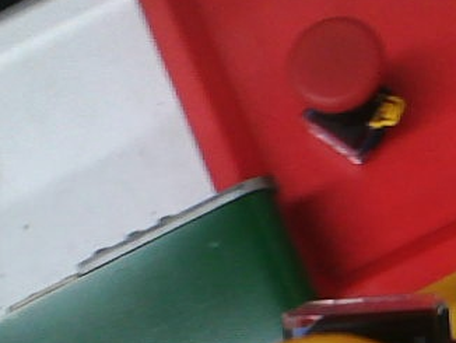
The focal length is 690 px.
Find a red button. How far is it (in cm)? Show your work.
Pixel: (335, 59)
Edges: (288, 65), (383, 65)
Size in the image = 383 - 288 = 95 px
Real size ≈ 3.7 cm
Distance from the camera = focal length * real size / size in the image = 690 * 3.7 / 95 = 26.9 cm
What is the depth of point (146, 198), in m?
0.35
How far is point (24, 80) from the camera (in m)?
0.37
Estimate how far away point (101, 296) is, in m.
0.27
